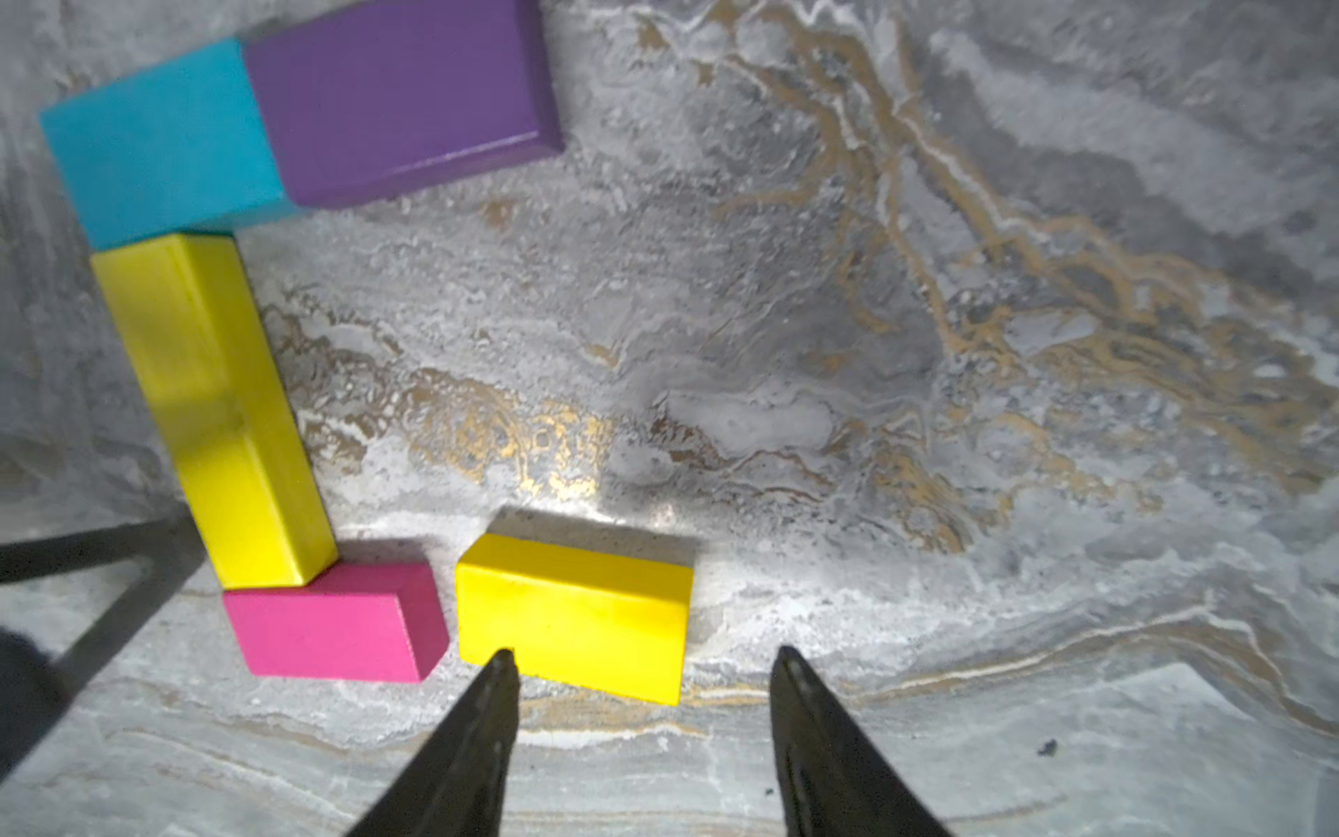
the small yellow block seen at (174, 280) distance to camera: 12 centimetres
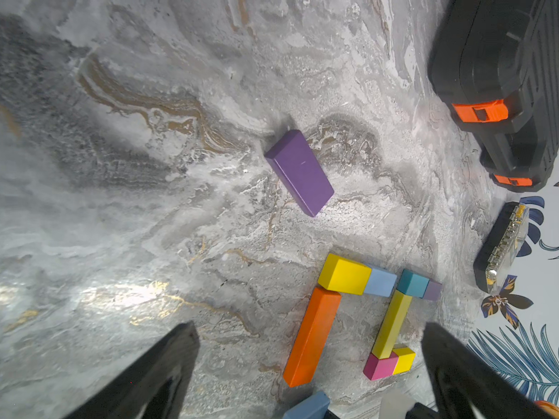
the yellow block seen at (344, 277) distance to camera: 24 centimetres
